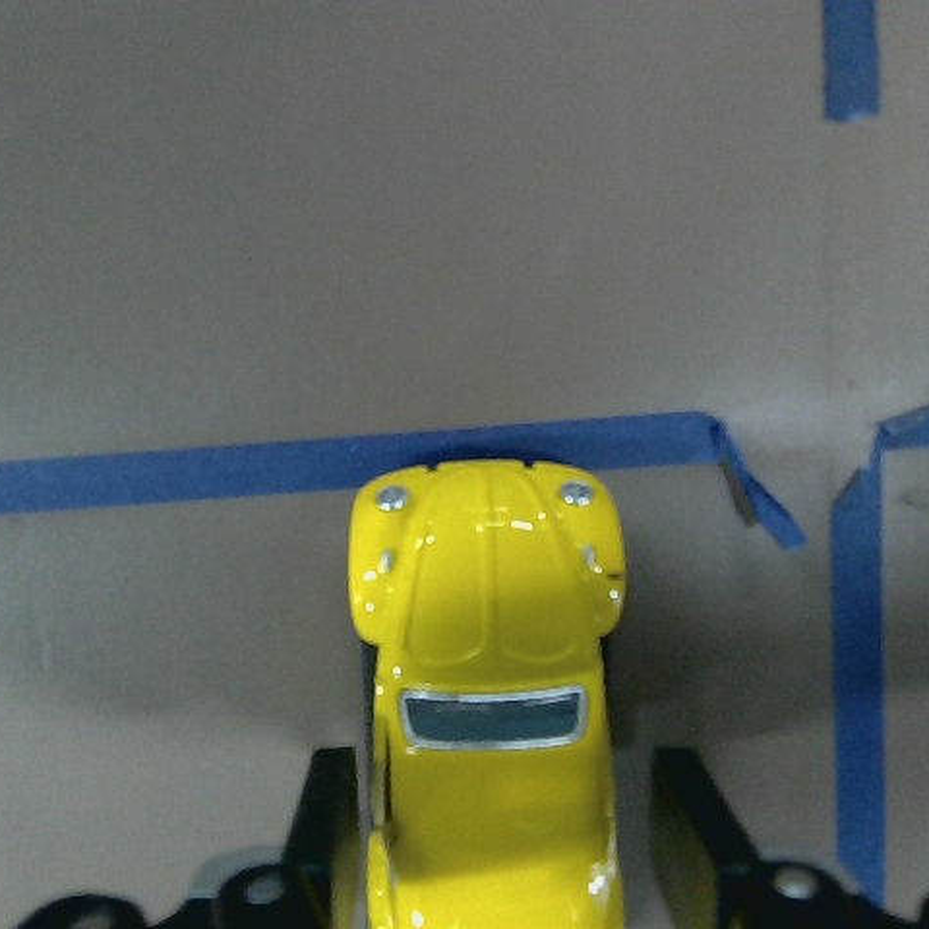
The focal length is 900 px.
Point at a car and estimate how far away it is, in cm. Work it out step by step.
Location: (486, 566)
Edge pixels: (370, 694), (604, 694)
Apparent span = 604 − 370 = 234 px
Physical span ≈ 3.9 cm
Depth = focal length × physical span ÷ apparent span = 900 × 3.9 ÷ 234 = 15.0 cm
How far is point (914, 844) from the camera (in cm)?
18.7
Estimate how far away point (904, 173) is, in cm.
16.9
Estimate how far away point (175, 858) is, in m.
0.186
